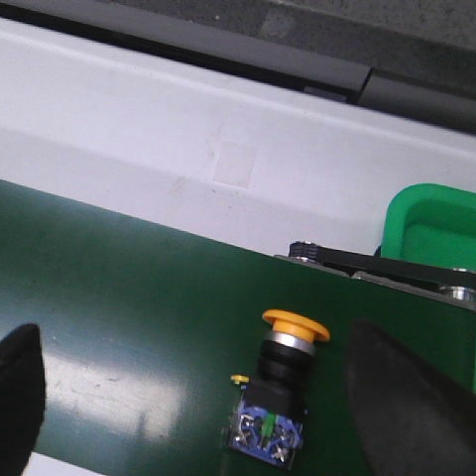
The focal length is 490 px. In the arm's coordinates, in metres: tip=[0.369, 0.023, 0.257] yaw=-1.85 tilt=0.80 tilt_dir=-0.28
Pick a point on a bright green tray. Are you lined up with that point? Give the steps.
Bright green tray: pixel (439, 225)
Where the gripper would land if it went straight down: (208, 416)
Offset right in the picture ≈ 0.182 m
Offset up in the picture ≈ 0.139 m
Picture right, in the arm's axes = (cos(yaw), sin(yaw)) = (cos(-1.85), sin(-1.85)) = (-0.276, -0.961)
Picture up, in the arm's axes = (-sin(yaw), cos(yaw)) = (0.961, -0.276)
Move = offset right × picture right + offset up × picture up = 0.182 × (-0.276, -0.961) + 0.139 × (0.961, -0.276) = (0.083, -0.213) m
Target = tip + move = (0.369, 0.023) + (0.083, -0.213) = (0.452, -0.190) m
Distance to move = √(0.083² + (-0.213)²) = 0.229 m
Lined up (within 0.02 m)? 0.229 ≥ 0.02, so no
